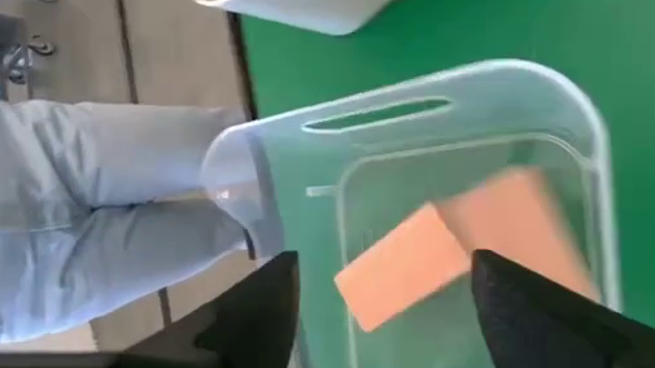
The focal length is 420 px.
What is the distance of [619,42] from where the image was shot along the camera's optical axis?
15.0 cm

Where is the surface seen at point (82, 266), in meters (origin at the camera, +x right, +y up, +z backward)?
(-0.295, -0.100, -0.511)

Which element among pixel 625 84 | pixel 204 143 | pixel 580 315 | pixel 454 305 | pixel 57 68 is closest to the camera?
pixel 580 315

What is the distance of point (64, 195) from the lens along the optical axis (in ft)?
1.68

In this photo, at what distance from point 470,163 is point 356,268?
69 millimetres

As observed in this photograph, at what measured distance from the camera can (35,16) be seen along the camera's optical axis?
2.63 metres

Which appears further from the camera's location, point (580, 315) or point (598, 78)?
point (598, 78)

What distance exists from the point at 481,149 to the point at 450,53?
0.154 feet

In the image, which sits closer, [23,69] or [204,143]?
[204,143]

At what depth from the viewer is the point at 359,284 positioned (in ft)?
0.60

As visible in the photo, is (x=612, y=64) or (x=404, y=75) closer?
(x=612, y=64)

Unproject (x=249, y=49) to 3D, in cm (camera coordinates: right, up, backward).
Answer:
(-5.1, 8.9, -28.2)

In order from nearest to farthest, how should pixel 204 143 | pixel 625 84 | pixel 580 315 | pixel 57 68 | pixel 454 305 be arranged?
pixel 580 315 → pixel 625 84 → pixel 454 305 → pixel 204 143 → pixel 57 68

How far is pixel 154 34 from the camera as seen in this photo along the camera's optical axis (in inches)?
73.01

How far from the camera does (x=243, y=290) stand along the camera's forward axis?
0.08 metres

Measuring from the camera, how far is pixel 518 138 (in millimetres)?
172

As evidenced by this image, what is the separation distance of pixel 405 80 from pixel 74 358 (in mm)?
192

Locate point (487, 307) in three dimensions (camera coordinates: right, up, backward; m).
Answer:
(0.036, -0.028, -0.093)

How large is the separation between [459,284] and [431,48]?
0.11 m

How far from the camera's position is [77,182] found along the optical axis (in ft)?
1.72

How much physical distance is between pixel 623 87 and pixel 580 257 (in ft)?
0.21

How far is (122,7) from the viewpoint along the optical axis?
204.4 cm

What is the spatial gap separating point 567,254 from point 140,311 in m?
2.14
